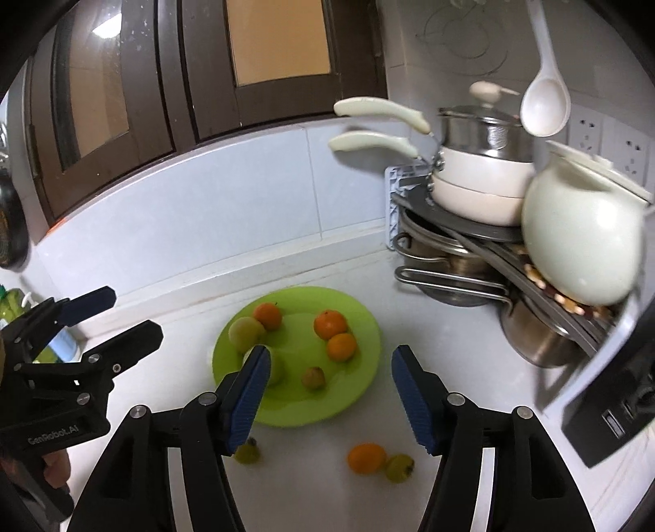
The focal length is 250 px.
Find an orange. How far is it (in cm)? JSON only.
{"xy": [330, 322], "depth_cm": 31.3}
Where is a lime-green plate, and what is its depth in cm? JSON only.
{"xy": [287, 405], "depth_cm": 25.4}
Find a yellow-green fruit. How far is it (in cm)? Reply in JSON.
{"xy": [244, 333], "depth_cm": 30.0}
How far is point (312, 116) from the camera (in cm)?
38.0
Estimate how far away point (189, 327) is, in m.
0.38
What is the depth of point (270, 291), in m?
0.43
